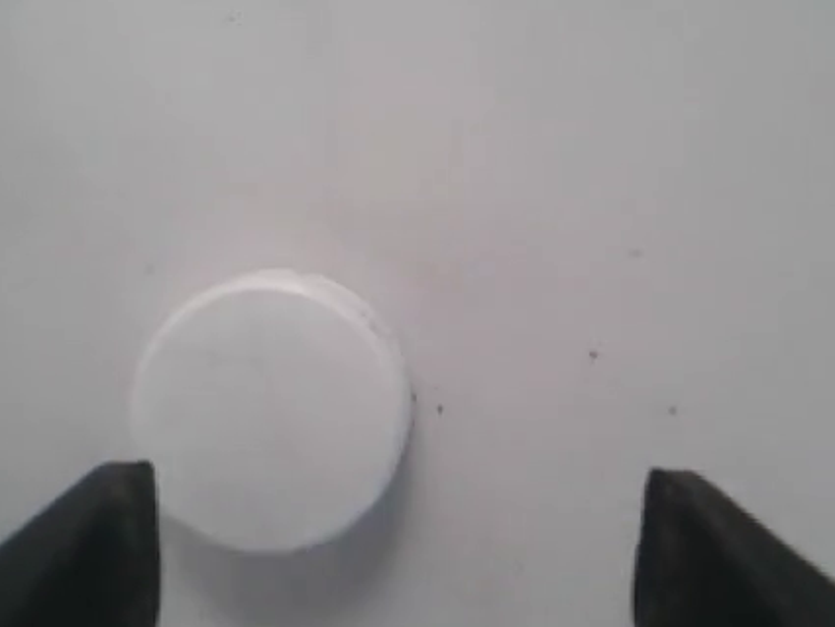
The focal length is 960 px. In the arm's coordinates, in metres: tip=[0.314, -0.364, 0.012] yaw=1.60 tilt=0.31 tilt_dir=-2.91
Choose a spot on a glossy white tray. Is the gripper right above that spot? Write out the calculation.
Glossy white tray: pixel (718, 148)
Where the gripper would land: (423, 461)
Error right in the picture ≈ 0.045 m
Error up in the picture ≈ 0.051 m
Picture right, in the arm's axes = (cos(yaw), sin(yaw)) = (cos(1.60), sin(1.60)) = (-0.029, 1.000)
Picture up, in the arm's axes = (-sin(yaw), cos(yaw)) = (-1.000, -0.029)
Move = error right × picture right + error up × picture up = 0.045 × (-0.029, 1.000) + 0.051 × (-1.000, -0.029) = (-0.052, 0.044) m
New position = tip + move = (0.314, -0.364) + (-0.052, 0.044) = (0.262, -0.320) m
Distance to move = √((-0.052)² + 0.044²) = 0.068 m
Lined up (within 0.02 m)? 0.068 ≥ 0.02, so no
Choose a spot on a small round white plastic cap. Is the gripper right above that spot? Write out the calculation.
Small round white plastic cap: pixel (276, 407)
Where the gripper would land: (423, 461)
Error right in the picture ≈ -0.024 m
Error up in the picture ≈ 0.011 m
Picture right, in the arm's axes = (cos(yaw), sin(yaw)) = (cos(1.60), sin(1.60)) = (-0.029, 1.000)
Picture up, in the arm's axes = (-sin(yaw), cos(yaw)) = (-1.000, -0.029)
Move = error right × picture right + error up × picture up = -0.024 × (-0.029, 1.000) + 0.011 × (-1.000, -0.029) = (-0.010, -0.024) m
New position = tip + move = (0.314, -0.364) + (-0.010, -0.024) = (0.304, -0.388) m
Distance to move = √((-0.010)² + (-0.024)²) = 0.026 m
Lined up (within 0.02 m)? 0.026 ≥ 0.02, so no
